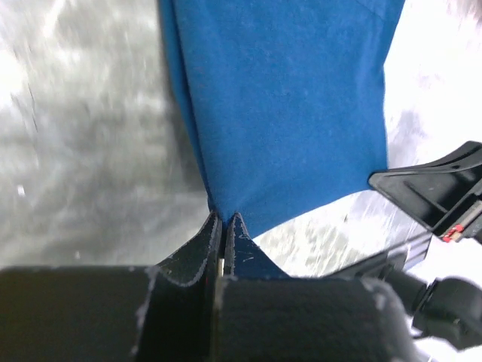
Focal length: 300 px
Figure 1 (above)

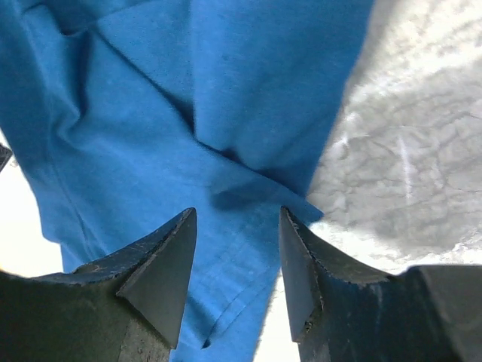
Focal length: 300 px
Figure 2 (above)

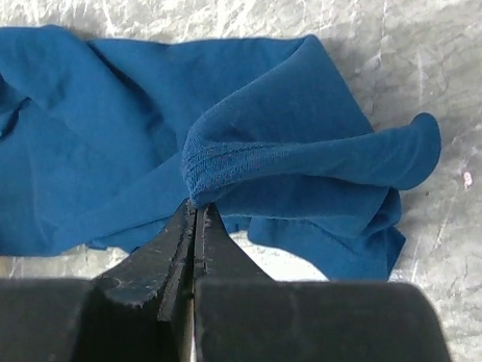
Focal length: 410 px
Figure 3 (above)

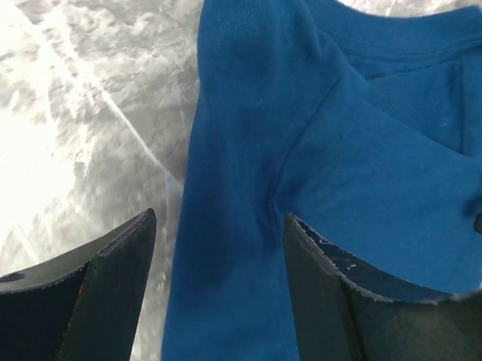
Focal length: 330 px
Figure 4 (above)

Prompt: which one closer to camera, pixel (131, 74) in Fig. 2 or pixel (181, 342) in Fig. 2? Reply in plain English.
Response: pixel (131, 74) in Fig. 2

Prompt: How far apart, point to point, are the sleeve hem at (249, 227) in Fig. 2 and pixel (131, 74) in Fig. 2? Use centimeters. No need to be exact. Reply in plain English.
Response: Around 11cm, point to point.

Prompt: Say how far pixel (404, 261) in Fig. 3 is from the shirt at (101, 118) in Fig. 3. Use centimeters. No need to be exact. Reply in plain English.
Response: approx 26cm

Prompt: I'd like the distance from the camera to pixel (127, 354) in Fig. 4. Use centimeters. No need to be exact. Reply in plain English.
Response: Pixel (127, 354) in Fig. 4 sits about 11cm away.

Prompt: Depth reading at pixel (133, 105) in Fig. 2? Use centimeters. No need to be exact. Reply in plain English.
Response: 17cm, roughly.

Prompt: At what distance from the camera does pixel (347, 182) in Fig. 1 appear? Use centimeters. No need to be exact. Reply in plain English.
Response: 29cm or so.

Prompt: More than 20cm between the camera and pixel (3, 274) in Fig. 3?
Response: Yes

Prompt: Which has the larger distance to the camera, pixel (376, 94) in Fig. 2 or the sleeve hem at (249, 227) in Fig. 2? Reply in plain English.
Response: The sleeve hem at (249, 227) in Fig. 2 sits farther back.

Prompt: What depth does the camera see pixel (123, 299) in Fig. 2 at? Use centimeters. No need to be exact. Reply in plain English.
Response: 6cm from the camera.

